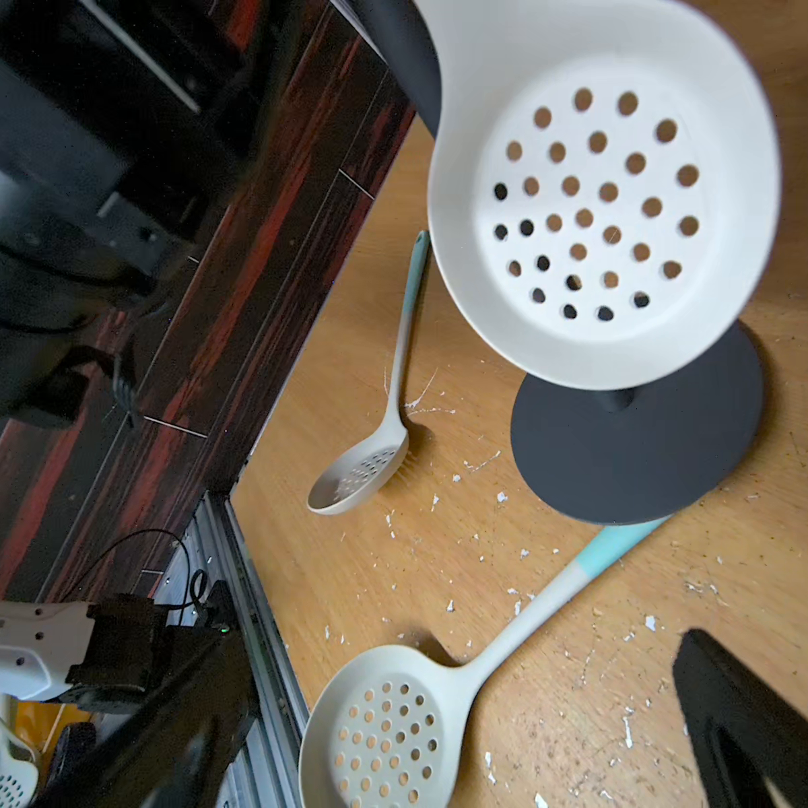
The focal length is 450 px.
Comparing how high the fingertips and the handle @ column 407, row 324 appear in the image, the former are lower.
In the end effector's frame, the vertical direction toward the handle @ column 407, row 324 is down.
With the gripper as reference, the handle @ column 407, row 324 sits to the left.
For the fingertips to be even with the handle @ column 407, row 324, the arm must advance 0.392 m.
